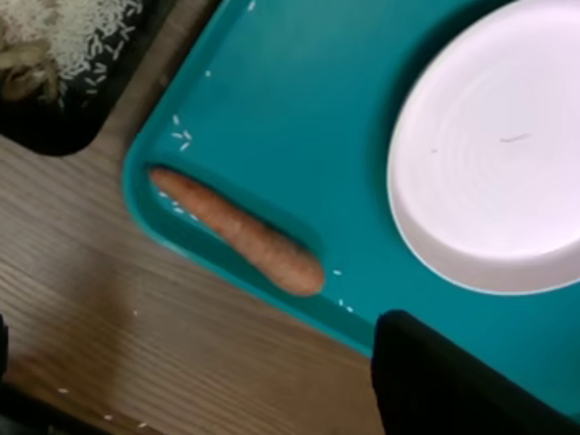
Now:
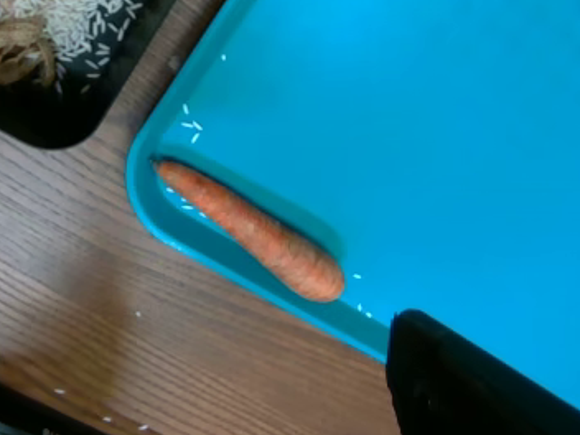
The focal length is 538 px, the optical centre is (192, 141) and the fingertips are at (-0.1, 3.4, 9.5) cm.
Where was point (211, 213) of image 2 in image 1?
[200, 214]
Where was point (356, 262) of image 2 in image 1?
[336, 259]
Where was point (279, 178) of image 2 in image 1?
[261, 182]
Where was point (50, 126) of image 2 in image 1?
[54, 135]
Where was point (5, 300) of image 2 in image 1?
[13, 303]
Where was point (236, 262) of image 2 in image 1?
[226, 261]
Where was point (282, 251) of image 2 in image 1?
[266, 247]
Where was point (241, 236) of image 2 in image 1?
[228, 235]
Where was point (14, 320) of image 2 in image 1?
[20, 322]
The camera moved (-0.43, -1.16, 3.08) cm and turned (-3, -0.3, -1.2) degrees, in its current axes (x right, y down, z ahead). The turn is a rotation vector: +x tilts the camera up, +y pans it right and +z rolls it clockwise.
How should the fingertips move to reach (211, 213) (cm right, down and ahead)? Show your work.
Same point in image 1: (200, 214)
Lens distortion: small
With the camera's turn undone = (200, 214) rotated by (3, 0.3, 1.2) degrees = (202, 186)
Parallax in y = 186 − 213 = -27 px
Pixels from centre = 186 − 141 = 45 px
Depth = (focal length × move down − pixels from centre × move ahead) ÷ parallax = (538 × (-1.16) − 45 × 3.08) ÷ (-27) = (-624.08 − 138.6) ÷ (-27) = -762.68 ÷ (-27) = 28.2 cm
Right of the camera = (x − centre x) × depth ÷ focal length = (211 − 192) × 28.2 ÷ 538 = 1.0 cm
Down from the camera = (y − centre y) × depth ÷ focal length = (213 − 141) × 28.2 ÷ 538 = 3.8 cm
Offset = (right, down, depth) − fingertips = (1.0, 3.8, 28.2) − (-0.1, 3.4, 9.5) = (1.1, 0.4, 18.7) cm
Between the fingers? no
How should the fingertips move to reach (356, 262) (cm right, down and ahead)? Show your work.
Same point in image 1: (336, 259)
Lens distortion: small
With the camera's turn undone = (336, 259) rotated by (3, 0.3, 1.2) degrees = (335, 233)
Parallax in y = 233 − 262 = -29 px
Pixels from centre = 233 − 141 = 92 px
Depth = (focal length × move down − pixels from centre × move ahead) ÷ parallax = (538 × (-1.16) − 92 × 3.08) ÷ (-29) = (-624.08 − 283.36) ÷ (-29) = -907.44 ÷ (-29) = 31.3 cm
Right of the camera = (x − centre x) × depth ÷ focal length = (356 − 192) × 31.3 ÷ 538 = 9.5 cm
Down from the camera = (y − centre y) × depth ÷ focal length = (262 − 141) × 31.3 ÷ 538 = 7.0 cm
Offset = (right, down, depth) − fingertips = (9.5, 7.0, 31.3) − (-0.1, 3.4, 9.5) = (9.6, 3.6, 21.8) cm
Between the fingers? no
